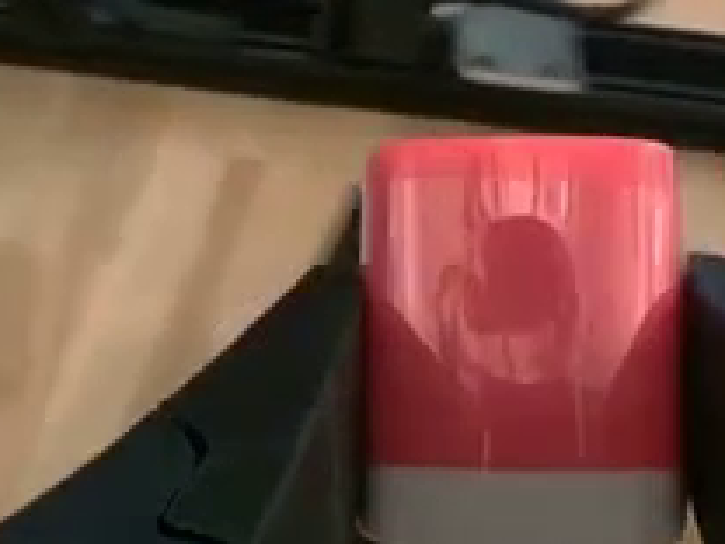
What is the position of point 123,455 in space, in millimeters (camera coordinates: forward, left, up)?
(71, 14, -11)

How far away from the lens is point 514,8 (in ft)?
1.595

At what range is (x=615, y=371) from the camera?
9.3cm

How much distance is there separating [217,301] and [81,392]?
0.057m

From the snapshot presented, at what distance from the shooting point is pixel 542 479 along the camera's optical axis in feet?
0.304

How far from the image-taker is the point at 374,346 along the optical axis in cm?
9.7

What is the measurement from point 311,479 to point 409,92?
409 mm

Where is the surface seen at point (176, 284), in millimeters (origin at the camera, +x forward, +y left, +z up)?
(399, 64, -3)

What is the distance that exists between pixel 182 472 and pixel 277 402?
0.011 m

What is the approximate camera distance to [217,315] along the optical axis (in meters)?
0.390

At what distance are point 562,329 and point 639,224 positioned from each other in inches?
0.45

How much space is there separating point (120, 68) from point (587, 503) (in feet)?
1.399

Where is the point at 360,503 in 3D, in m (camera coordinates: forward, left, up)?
(0.098, 0.000, -0.019)

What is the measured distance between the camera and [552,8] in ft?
1.615

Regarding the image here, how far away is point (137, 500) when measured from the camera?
66mm

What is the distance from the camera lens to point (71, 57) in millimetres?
486

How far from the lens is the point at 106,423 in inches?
13.90
